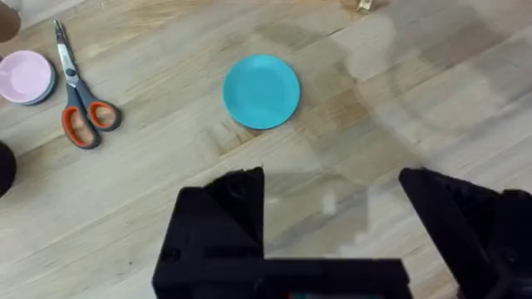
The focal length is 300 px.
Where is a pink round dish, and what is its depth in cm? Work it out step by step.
Location: (24, 76)
Edges: (28, 50), (28, 105)
Size in pixels = 105 − 50 = 55 px
Physical size ≈ 8.3 cm
Distance = focal length × physical size ÷ size in pixels = 300 × 8.3 ÷ 55 = 45.3 cm
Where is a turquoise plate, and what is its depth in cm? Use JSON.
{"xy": [262, 91], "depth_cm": 45.5}
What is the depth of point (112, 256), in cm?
42.2
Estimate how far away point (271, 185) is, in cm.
43.8
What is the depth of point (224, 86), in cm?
45.2
